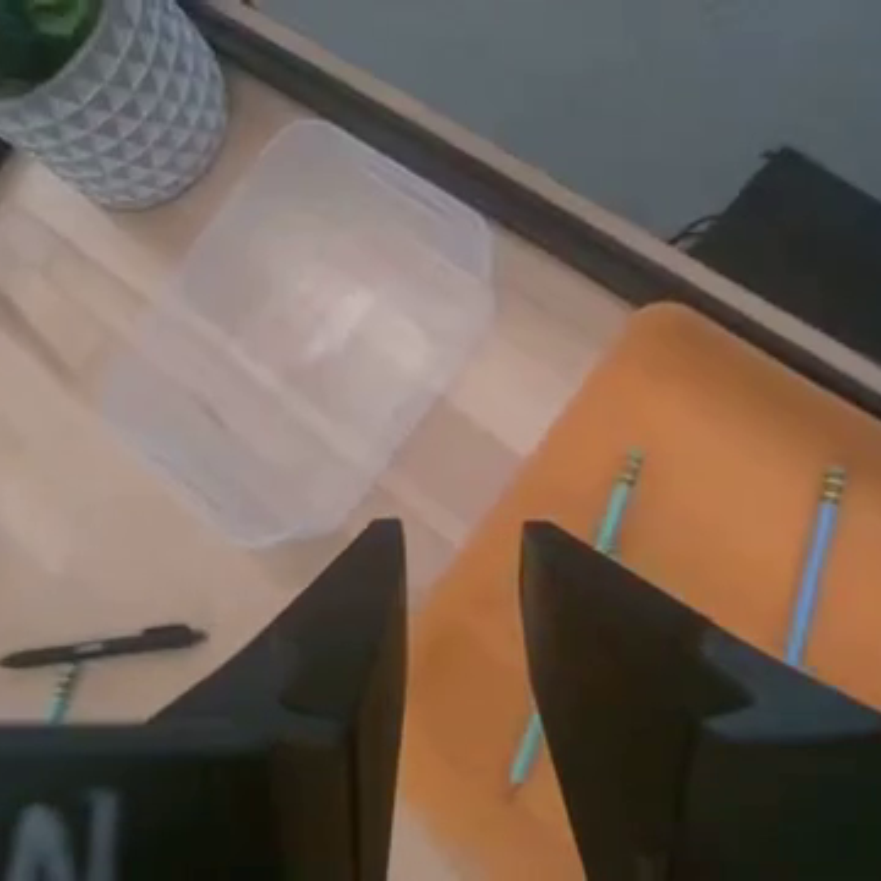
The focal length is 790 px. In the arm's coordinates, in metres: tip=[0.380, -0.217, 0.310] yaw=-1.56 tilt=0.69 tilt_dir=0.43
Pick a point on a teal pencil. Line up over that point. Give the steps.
Teal pencil: at (524, 759)
Spot straight below the gripper: (604, 622)
Error right in the image ≈ -0.043 m
Error up in the image ≈ -0.066 m
Image right, in the arm's axes = (cos(yaw), sin(yaw)) = (cos(-1.56), sin(-1.56)) = (0.011, -1.000)
Image up, in the arm's axes = (-sin(yaw), cos(yaw)) = (1.000, 0.011)
Move = error right × image right + error up × image up = -0.043 × (0.011, -1.000) + (-0.066) × (1.000, 0.011) = (-0.066, 0.042) m
Goal = tip + move = (0.380, -0.217) + (-0.066, 0.042) = (0.314, -0.175) m
Distance to move = √((-0.066)² + 0.042²) = 0.078 m
Lined up to begin with (within 0.02 m)? 0.078 ≥ 0.02, so no
